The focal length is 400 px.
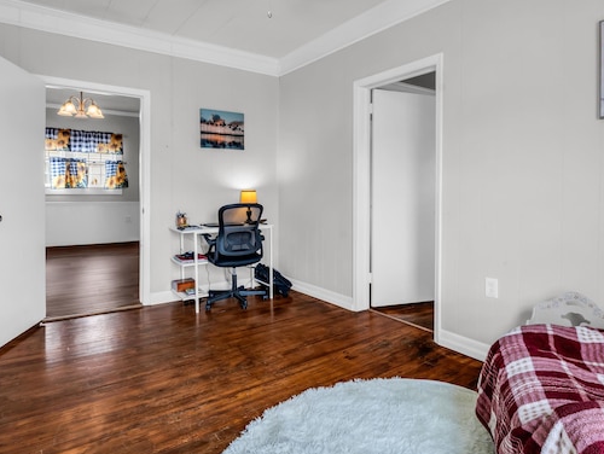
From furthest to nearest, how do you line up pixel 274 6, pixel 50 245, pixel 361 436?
pixel 50 245 → pixel 274 6 → pixel 361 436

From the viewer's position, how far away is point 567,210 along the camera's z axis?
211cm

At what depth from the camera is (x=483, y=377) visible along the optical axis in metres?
1.72

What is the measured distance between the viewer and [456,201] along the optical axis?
2.69 meters

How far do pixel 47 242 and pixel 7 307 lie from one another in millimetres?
5006

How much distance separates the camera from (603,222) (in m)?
1.97

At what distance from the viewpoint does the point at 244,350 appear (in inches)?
113

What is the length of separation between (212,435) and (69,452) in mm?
586

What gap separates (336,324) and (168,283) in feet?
5.88

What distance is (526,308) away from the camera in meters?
2.33

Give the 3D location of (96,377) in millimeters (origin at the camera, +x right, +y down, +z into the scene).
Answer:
(-1222, 890, 2510)

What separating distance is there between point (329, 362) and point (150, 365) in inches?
45.1

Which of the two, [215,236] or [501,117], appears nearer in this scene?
[501,117]

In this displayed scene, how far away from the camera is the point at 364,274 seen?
3.68 m

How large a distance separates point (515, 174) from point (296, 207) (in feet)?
8.09

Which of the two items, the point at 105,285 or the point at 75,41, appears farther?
the point at 105,285

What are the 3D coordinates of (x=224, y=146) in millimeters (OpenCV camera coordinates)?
(-838, -879, 4323)

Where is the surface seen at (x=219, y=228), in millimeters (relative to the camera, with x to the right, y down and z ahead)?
(-767, 9, 3780)

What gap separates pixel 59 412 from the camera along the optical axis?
2.13m

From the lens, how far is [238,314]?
12.1ft

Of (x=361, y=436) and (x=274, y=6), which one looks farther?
(x=274, y=6)

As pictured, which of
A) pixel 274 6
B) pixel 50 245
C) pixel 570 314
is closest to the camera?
pixel 570 314

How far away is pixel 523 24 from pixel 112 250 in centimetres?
722
